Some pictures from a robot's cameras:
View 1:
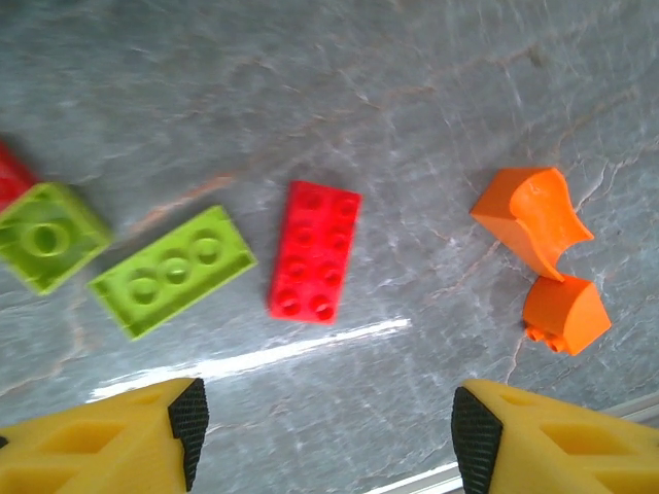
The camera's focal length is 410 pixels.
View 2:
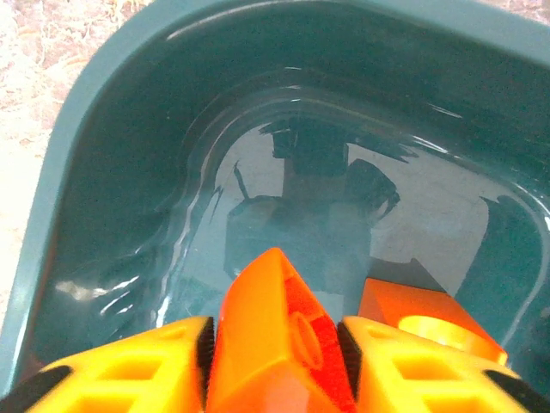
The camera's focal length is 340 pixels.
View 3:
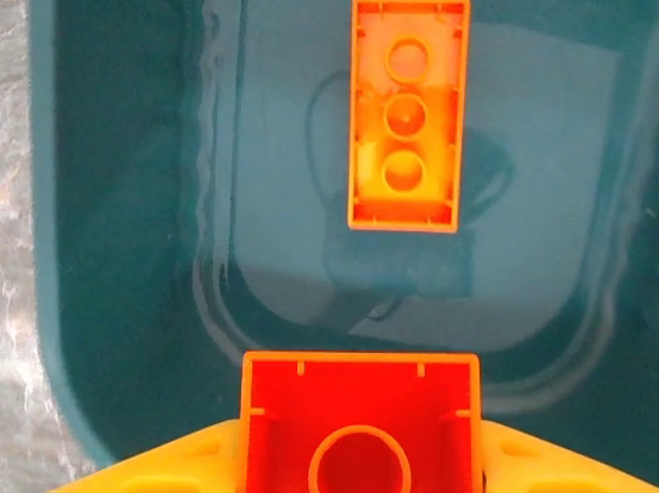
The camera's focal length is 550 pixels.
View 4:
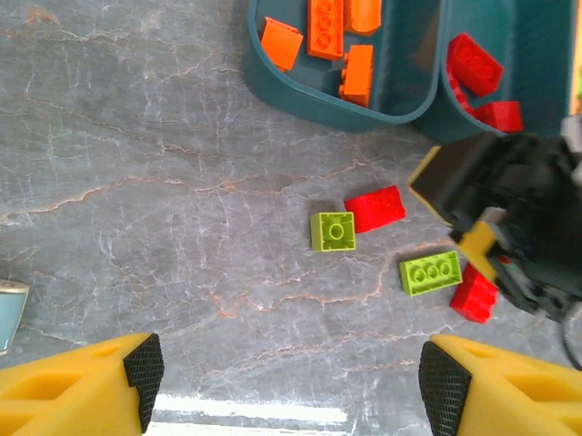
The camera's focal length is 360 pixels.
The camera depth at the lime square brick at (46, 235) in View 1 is 15.6 centimeters.
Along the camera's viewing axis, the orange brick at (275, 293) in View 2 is 8.1 centimeters out.
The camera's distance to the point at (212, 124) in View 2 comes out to 12.0 centimeters.
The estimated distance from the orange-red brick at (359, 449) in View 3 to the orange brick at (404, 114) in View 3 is 10.6 centimeters.
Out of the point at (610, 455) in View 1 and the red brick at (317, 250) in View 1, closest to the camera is the point at (610, 455) in View 1.
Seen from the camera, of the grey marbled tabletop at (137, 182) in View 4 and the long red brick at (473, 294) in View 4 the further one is the long red brick.
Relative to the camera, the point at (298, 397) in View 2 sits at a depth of 6.1 centimeters.
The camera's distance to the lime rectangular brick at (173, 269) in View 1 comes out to 17.9 centimeters.
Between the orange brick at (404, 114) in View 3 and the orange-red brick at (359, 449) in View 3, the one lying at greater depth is the orange brick.
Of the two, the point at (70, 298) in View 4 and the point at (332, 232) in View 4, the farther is the point at (332, 232) in View 4.
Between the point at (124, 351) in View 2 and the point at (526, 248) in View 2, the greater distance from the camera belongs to the point at (526, 248) in View 2.
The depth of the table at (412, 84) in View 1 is 20.3 centimeters.
